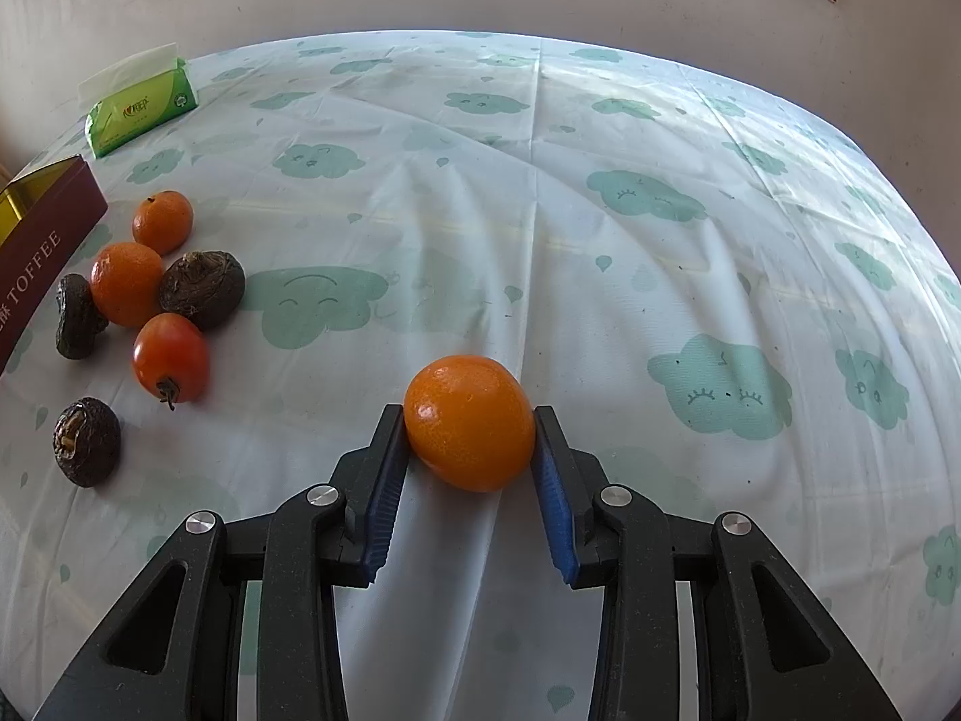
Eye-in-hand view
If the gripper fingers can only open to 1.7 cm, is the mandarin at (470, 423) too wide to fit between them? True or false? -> True
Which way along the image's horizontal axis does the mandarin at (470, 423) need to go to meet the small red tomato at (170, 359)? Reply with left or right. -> Left
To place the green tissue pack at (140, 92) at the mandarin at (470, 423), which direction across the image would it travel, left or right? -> Right
